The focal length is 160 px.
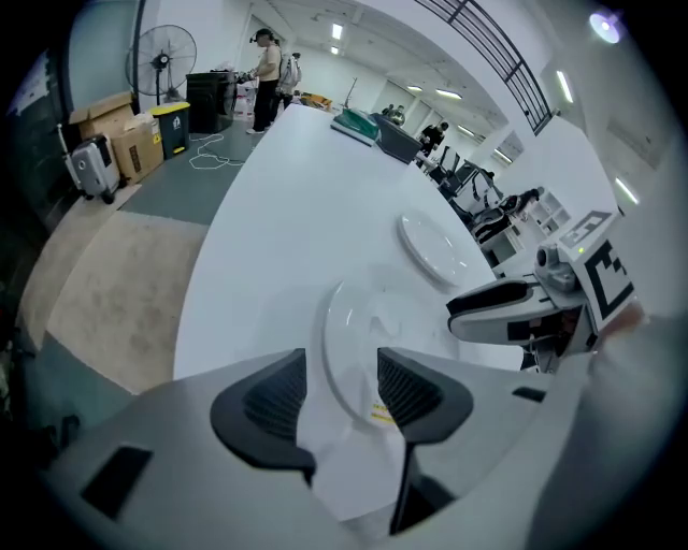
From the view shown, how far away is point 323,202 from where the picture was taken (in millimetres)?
209

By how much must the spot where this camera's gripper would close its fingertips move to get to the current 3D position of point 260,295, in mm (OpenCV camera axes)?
(-72, -34, 9)

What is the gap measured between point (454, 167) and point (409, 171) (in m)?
2.820

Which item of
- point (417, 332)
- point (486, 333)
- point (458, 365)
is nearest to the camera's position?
point (458, 365)

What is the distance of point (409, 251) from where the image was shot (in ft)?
0.737

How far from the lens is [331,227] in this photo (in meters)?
0.189

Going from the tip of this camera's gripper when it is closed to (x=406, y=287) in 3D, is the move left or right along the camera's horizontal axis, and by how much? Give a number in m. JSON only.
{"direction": "right", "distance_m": 0.065}

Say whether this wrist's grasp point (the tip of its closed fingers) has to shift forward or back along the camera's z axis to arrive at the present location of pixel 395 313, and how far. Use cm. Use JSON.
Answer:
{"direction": "forward", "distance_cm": 3.8}

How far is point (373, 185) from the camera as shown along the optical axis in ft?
0.984

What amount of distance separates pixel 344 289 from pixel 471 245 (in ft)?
1.430

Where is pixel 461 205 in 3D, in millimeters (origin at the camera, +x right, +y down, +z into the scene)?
(2338, -1288, 2617)

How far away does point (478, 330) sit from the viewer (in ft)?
0.383

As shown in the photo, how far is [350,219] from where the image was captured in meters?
0.211

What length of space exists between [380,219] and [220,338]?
0.241m

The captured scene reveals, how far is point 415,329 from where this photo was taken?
0.489 ft

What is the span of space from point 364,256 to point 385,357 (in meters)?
0.115

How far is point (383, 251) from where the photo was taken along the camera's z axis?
0.202 m

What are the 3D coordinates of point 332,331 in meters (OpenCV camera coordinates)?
(-0.007, 0.045, 0.117)

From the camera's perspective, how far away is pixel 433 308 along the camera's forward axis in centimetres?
17.6

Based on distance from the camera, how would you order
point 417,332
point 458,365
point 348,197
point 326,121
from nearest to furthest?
point 458,365
point 417,332
point 348,197
point 326,121

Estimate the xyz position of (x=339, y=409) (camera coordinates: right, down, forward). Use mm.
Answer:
(-2, 99, 95)

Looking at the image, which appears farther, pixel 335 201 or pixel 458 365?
pixel 335 201

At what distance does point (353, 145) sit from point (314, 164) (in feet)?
0.814

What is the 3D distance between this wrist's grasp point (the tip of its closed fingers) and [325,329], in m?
0.024

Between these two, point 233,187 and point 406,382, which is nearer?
point 406,382

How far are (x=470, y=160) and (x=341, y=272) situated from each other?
4.298 meters

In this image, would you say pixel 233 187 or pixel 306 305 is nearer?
pixel 306 305
